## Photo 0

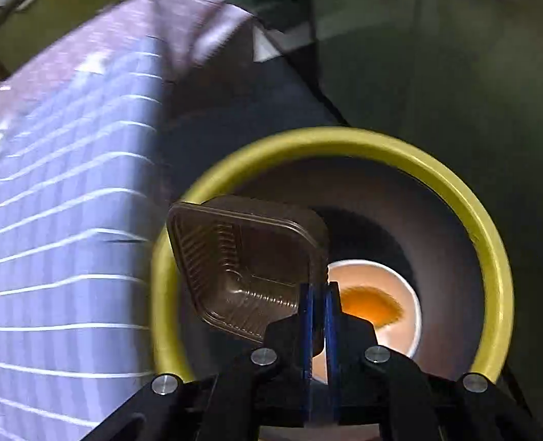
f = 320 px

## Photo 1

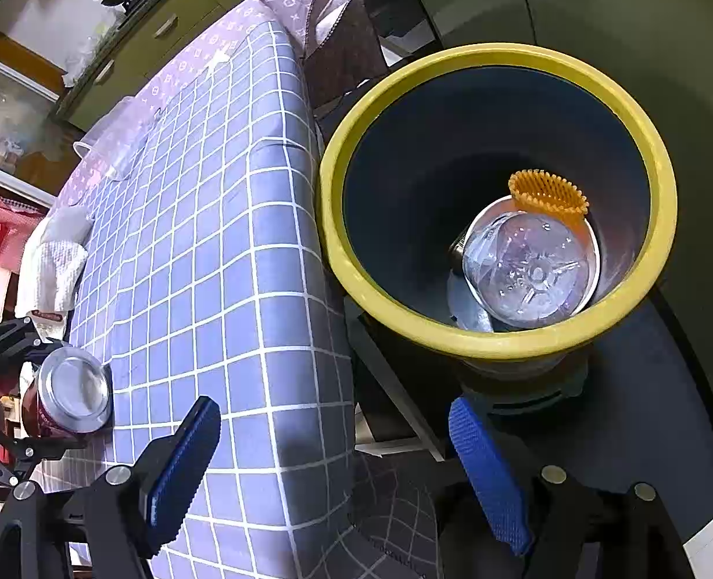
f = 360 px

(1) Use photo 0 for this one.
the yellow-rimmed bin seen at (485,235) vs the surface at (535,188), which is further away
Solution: the surface at (535,188)
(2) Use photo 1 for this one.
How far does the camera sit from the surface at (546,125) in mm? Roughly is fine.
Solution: around 243 mm
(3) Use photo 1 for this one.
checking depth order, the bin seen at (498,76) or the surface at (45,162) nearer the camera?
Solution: the bin seen at (498,76)
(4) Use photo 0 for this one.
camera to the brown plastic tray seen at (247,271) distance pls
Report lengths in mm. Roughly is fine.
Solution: around 151 mm
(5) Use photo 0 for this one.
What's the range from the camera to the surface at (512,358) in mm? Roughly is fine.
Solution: around 532 mm
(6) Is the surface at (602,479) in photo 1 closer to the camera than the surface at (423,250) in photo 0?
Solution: no
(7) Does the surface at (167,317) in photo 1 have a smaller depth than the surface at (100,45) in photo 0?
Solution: yes
